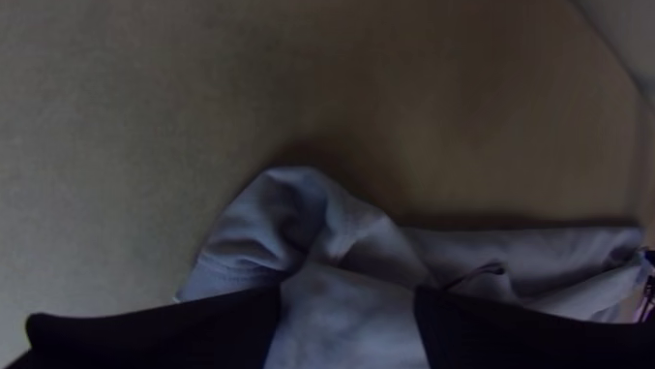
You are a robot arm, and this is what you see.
The camera is separated from the point at <383, 190> by 6.9 inches.
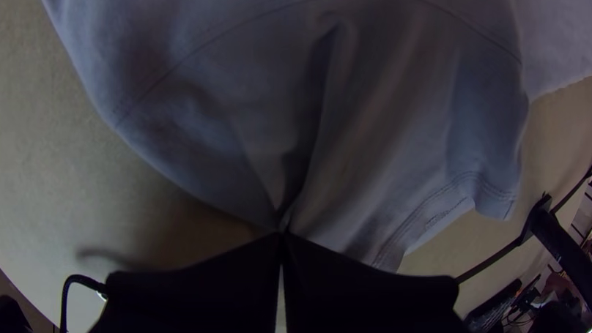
The camera is separated from the point at <115, 53> by 2.6 inches.
